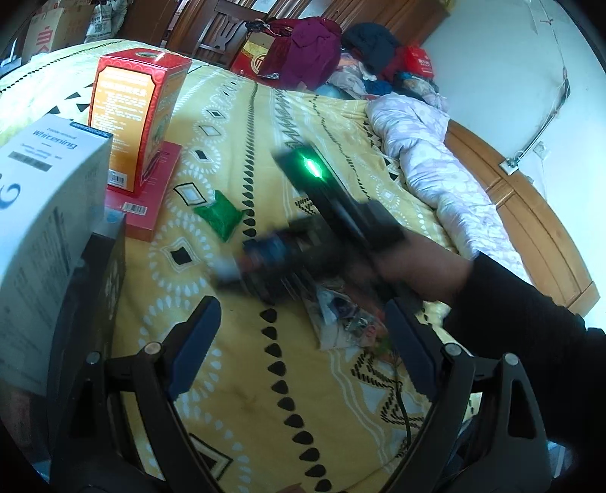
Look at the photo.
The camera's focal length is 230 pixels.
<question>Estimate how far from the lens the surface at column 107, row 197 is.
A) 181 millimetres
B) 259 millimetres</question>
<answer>A)</answer>
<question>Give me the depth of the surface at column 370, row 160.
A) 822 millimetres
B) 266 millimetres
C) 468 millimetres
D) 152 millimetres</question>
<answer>A)</answer>
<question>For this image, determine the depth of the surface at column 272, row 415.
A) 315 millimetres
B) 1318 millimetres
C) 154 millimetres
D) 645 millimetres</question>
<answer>C)</answer>
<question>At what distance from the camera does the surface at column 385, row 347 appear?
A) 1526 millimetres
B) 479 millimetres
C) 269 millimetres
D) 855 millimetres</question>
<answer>C)</answer>
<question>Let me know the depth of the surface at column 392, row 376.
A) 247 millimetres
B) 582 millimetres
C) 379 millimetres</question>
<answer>A)</answer>
